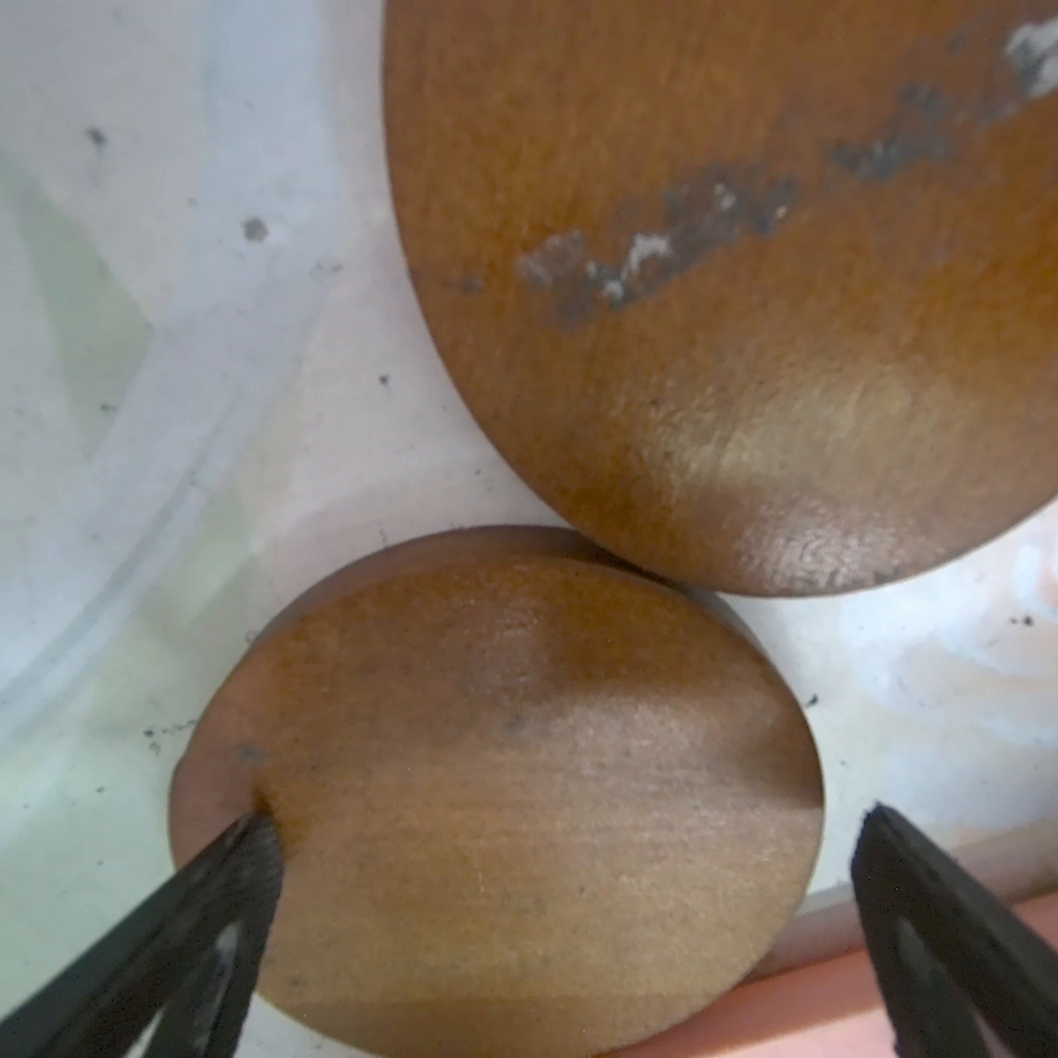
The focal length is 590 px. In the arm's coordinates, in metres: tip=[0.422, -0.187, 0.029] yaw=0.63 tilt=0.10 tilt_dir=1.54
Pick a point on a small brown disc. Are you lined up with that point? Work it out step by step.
Small brown disc: at (524, 751)
Spot straight below the gripper: (572, 816)
Offset right in the image ≈ -0.007 m
Offset up in the image ≈ 0.014 m
Image right, in the arm's axes = (cos(yaw), sin(yaw)) = (cos(0.63), sin(0.63)) = (0.808, 0.589)
Image up, in the arm's axes = (-sin(yaw), cos(yaw)) = (-0.589, 0.808)
Move = offset right · image right + offset up · image up = -0.007 · (0.808, 0.589) + 0.014 · (-0.589, 0.808) = (-0.014, 0.007) m
New position = tip + move = (0.422, -0.187) + (-0.014, 0.007) = (0.408, -0.180) m
Distance to move = √((-0.014)² + 0.007²) = 0.016 m
Lined up (within 0.02 m)? 0.016 < 0.02, so yes
